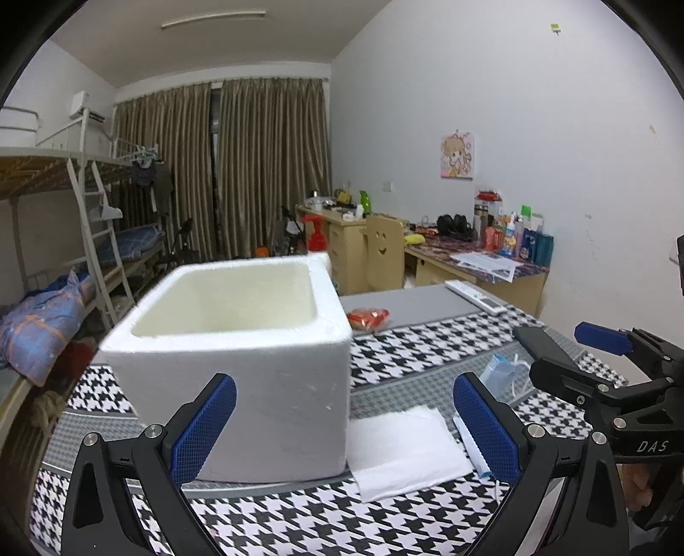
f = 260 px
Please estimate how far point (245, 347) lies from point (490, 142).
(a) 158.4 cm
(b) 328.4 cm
(a) 158.4 cm
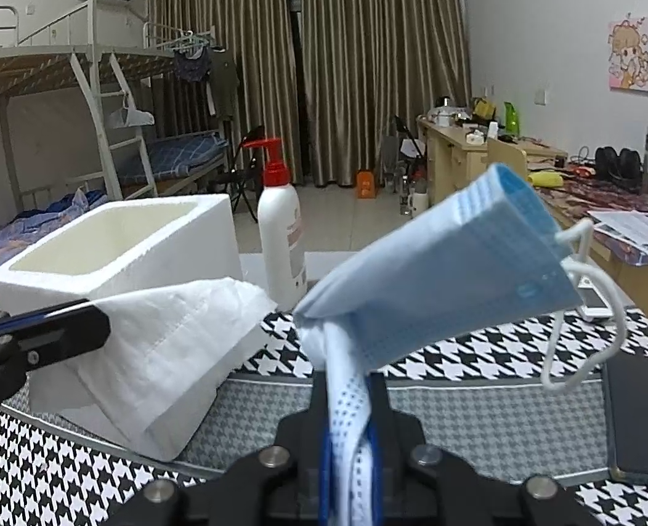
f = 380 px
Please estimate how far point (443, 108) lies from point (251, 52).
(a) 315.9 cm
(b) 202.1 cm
(b) 202.1 cm
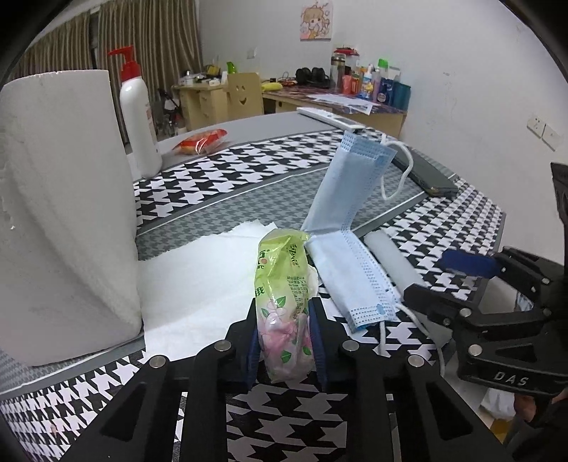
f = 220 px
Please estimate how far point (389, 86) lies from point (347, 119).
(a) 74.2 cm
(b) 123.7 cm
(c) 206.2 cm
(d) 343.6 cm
(a) 74.2 cm
